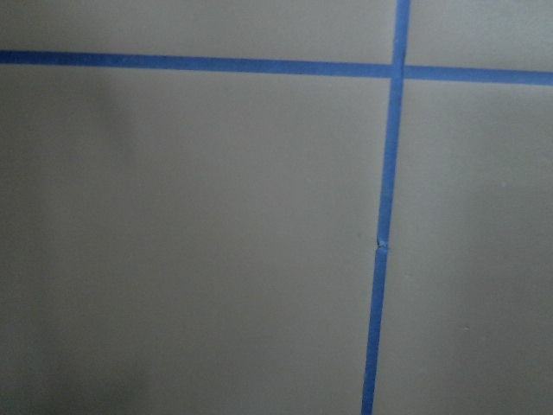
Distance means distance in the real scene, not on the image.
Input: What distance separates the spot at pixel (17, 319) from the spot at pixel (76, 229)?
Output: 9.7 centimeters
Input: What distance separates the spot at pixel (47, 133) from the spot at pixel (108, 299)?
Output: 14.0 centimeters
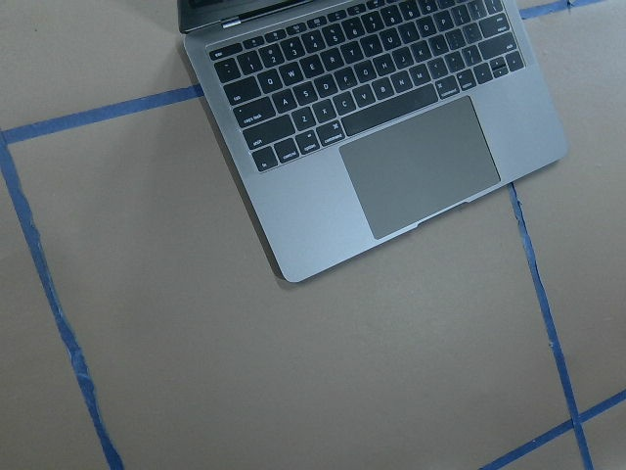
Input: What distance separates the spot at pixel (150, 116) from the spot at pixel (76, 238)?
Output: 10.6 centimeters
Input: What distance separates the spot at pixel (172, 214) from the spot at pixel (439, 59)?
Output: 26.8 centimeters
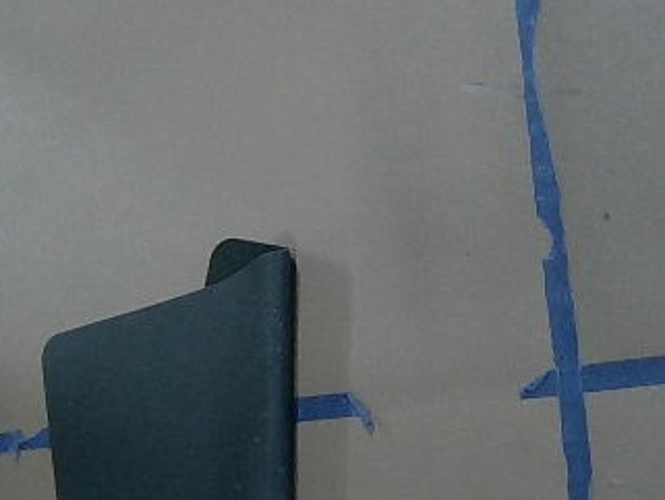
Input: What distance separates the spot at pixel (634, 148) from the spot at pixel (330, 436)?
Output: 16.3 centimeters
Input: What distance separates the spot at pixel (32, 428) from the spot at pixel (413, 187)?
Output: 22.2 centimeters
